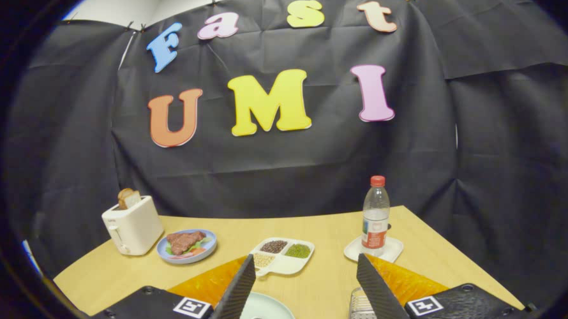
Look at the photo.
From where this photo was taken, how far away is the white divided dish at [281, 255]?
46 centimetres
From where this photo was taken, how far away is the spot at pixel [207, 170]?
90 centimetres
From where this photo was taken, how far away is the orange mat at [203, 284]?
9 centimetres
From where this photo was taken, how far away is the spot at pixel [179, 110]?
87 centimetres
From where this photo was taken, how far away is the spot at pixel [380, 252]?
40 centimetres
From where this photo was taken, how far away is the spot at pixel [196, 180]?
90 centimetres
